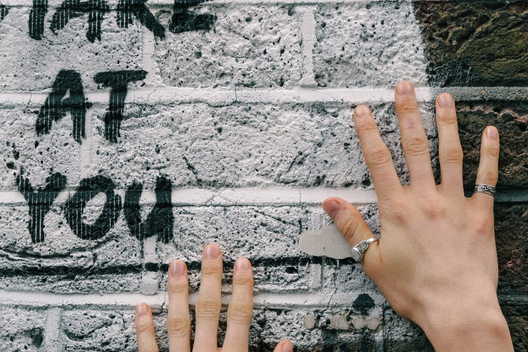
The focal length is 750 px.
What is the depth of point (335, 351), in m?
0.54
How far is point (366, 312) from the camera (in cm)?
53.7
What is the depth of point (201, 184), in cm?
54.1
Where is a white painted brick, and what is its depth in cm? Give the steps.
Pixel: (234, 49)
Opposite edges: (154, 62), (299, 39)
Span in the image = sqrt((299 - 154)^2 + (62 - 39)^2) = 147 px
Real span: about 10.6 cm
Depth = focal length * real span / span in the image = 750 * 10.6 / 147 = 54.1 cm
